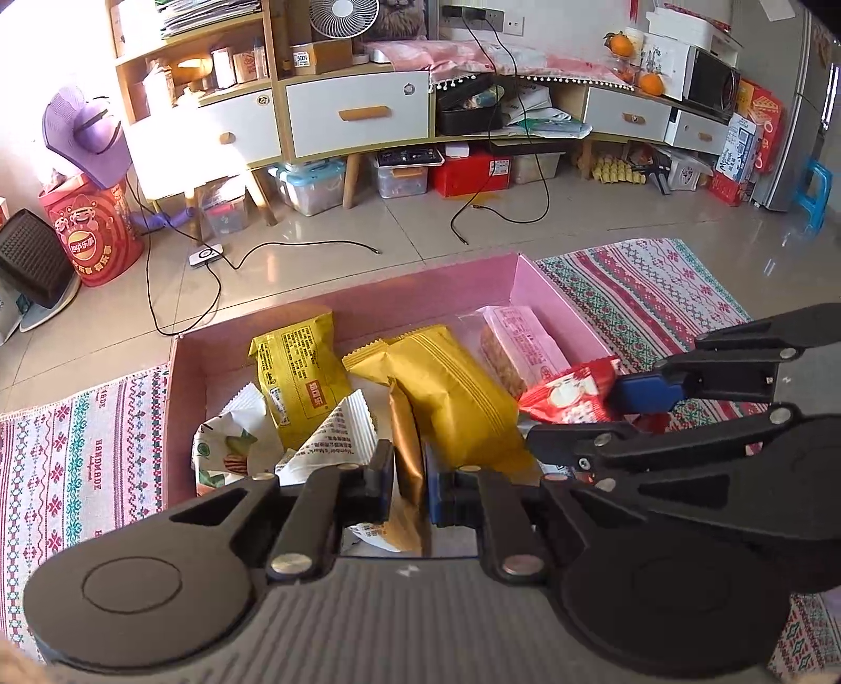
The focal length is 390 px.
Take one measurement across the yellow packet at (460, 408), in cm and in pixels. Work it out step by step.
Physical size ≈ 10.1 cm
Opposite edges: (387, 340), (526, 469)
Size in pixels = √((526 − 387)² + (469 − 340)²) = 190 px
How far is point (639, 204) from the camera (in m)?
1.166
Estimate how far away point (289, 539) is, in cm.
6.6
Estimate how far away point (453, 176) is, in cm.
105.1
